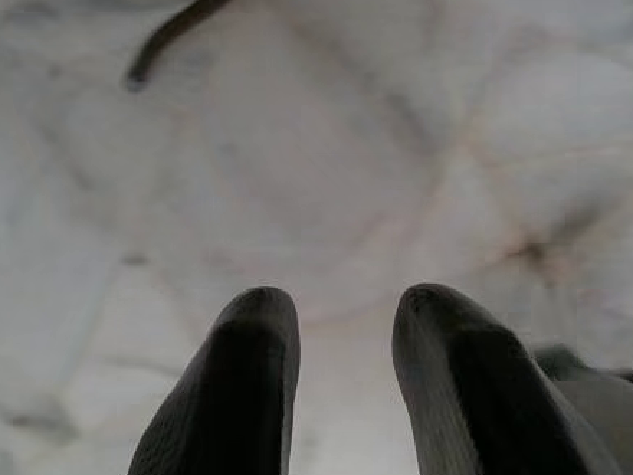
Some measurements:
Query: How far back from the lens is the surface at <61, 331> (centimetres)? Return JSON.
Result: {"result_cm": 78.9}
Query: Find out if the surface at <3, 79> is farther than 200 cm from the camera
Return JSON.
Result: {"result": false}
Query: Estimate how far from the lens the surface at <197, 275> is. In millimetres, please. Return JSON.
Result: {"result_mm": 746}
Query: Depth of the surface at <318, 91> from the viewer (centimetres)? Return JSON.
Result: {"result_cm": 74.5}
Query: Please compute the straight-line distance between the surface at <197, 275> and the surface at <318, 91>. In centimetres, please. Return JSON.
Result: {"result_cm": 28.0}
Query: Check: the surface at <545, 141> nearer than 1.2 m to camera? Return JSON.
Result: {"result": true}
